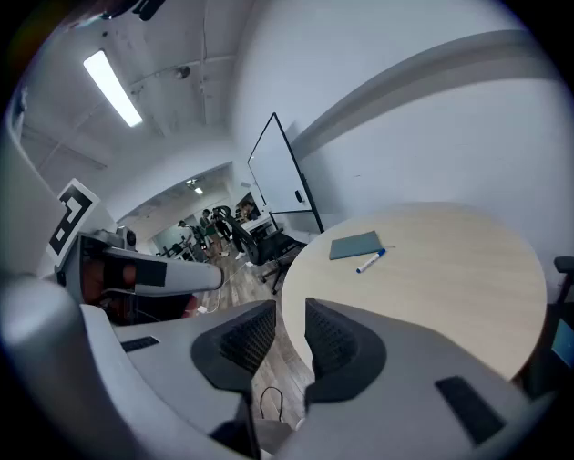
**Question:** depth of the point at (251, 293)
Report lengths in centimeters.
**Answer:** Close to 225.5 centimeters.

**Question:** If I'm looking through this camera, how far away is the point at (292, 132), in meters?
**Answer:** I'd estimate 1.185 meters.

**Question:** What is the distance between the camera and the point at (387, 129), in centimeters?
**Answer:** It's 62.2 centimeters away.

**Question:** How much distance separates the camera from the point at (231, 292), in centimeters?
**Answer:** Close to 253.0 centimeters.

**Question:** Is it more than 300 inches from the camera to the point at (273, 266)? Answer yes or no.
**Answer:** No.

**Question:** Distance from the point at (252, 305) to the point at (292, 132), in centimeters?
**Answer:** Just about 148.7 centimeters.

